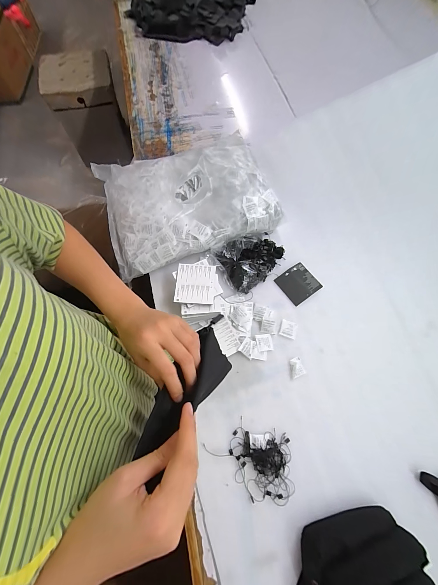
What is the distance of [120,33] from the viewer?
1.10m

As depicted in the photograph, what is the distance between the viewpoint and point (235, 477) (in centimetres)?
47.0

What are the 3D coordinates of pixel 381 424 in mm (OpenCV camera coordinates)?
(355, 288, 525)

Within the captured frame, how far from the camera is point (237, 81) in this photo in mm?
1084

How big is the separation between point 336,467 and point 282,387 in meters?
0.18

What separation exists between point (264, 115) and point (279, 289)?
85.6cm

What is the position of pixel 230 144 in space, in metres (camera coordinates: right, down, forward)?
(0.037, -0.454, 0.738)

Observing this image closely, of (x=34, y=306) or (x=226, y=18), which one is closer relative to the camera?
(x=34, y=306)

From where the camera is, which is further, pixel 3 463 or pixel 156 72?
pixel 156 72

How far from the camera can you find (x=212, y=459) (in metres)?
0.48

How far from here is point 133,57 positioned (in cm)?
108.2

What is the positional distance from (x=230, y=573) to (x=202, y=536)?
0.227 ft

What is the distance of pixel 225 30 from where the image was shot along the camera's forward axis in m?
1.16

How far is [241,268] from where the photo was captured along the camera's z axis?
0.60 metres

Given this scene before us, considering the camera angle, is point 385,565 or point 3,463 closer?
point 3,463

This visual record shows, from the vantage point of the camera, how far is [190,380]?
26.8 cm

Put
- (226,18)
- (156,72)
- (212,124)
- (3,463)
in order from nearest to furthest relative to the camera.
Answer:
1. (3,463)
2. (212,124)
3. (156,72)
4. (226,18)

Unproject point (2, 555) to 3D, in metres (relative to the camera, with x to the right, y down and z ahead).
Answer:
(-0.135, 0.164, 0.150)

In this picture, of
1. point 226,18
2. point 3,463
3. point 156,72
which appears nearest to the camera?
point 3,463

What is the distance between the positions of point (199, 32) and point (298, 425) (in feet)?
5.51

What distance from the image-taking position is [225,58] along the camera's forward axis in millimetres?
1143

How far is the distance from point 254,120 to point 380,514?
4.324 feet

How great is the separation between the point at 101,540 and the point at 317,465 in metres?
0.45
